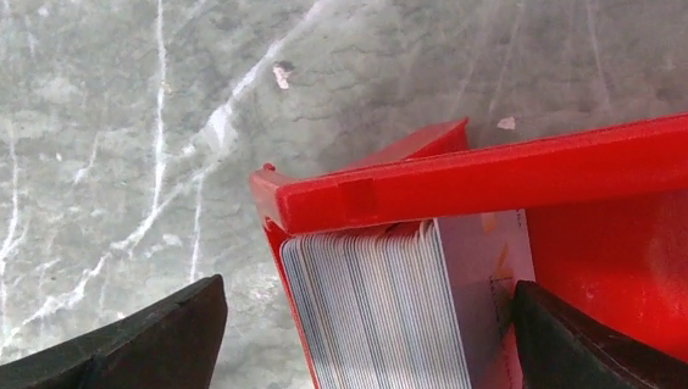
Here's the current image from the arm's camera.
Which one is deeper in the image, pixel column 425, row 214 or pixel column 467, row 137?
Measured from the camera, the farther of pixel column 467, row 137 and pixel column 425, row 214 is pixel column 467, row 137.

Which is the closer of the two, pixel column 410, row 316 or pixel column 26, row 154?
Of pixel column 410, row 316 and pixel column 26, row 154, nearest the camera position is pixel column 410, row 316.

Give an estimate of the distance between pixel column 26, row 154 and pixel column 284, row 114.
The distance of pixel column 26, row 154 from pixel column 284, row 114 is about 131 mm.

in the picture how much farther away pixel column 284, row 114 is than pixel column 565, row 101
The camera's distance to pixel column 284, row 114 is greater than its distance to pixel column 565, row 101 by 37 mm.

